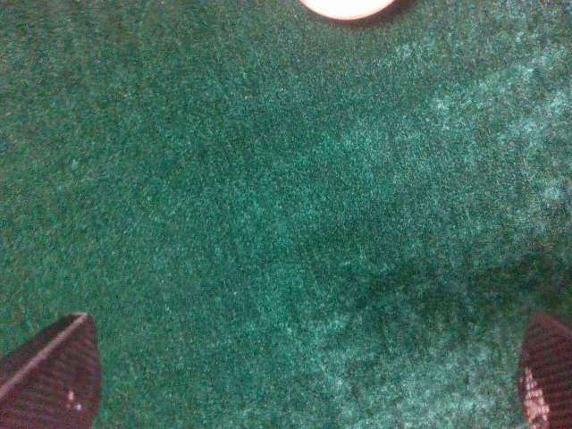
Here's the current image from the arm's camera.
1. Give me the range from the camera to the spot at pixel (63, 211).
About 37.9 centimetres.
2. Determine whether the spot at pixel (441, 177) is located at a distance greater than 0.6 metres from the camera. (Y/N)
N.
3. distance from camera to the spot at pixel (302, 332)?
About 38.3 centimetres.
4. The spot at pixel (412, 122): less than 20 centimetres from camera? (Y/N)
N.
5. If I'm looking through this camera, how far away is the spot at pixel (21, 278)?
About 38.0 centimetres.
